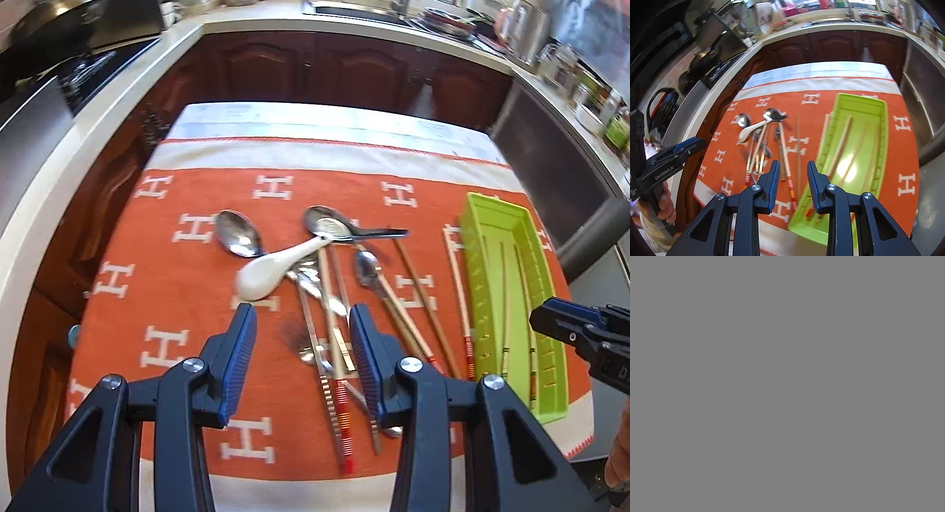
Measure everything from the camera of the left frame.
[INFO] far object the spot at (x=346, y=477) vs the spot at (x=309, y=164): the spot at (x=309, y=164)
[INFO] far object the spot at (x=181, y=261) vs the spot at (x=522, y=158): the spot at (x=522, y=158)
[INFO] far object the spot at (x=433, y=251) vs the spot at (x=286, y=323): the spot at (x=433, y=251)
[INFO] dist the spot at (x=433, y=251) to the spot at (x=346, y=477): 27.6 centimeters
